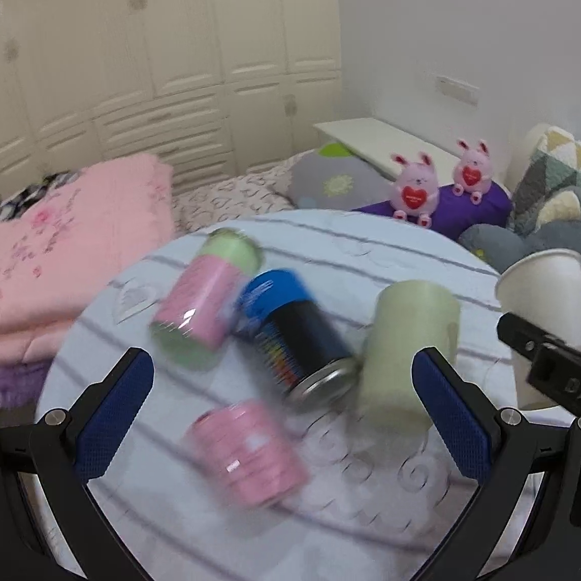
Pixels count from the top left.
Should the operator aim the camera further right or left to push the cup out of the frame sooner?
left

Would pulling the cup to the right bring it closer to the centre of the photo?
no

